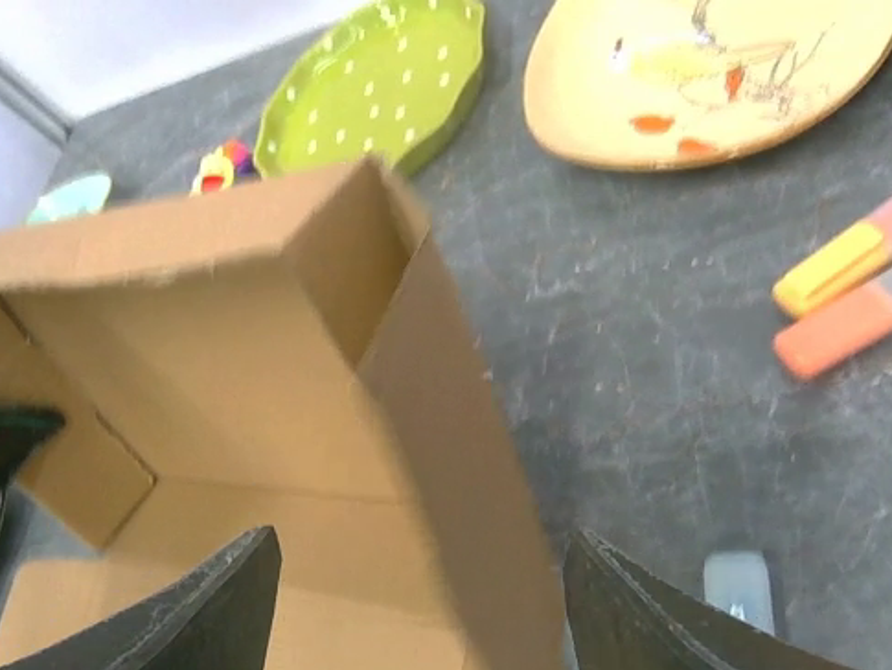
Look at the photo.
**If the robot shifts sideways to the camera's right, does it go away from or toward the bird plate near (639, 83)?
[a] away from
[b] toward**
[b]

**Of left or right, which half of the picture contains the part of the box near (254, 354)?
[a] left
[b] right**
[a]

